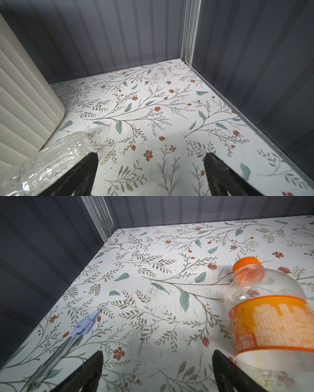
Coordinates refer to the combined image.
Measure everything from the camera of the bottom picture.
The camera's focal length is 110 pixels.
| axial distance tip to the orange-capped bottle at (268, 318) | 7 mm |
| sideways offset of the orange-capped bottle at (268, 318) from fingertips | Right by 89 mm |
